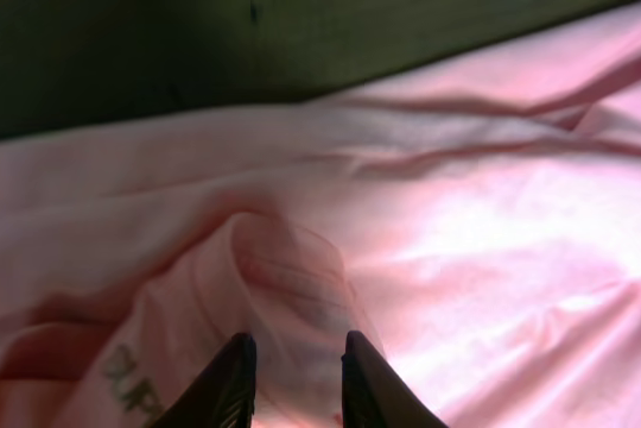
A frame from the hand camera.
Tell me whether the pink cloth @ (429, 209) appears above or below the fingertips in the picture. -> The pink cloth @ (429, 209) appears above the fingertips in the picture.
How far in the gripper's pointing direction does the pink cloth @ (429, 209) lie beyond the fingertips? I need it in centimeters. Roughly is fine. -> Around 4 centimeters to go.
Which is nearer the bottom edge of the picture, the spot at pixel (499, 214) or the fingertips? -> The fingertips are nearer the bottom of the picture than the spot at pixel (499, 214).
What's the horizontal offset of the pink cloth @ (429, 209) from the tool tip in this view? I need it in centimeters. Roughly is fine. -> For the pink cloth @ (429, 209): 4 centimeters to the right.
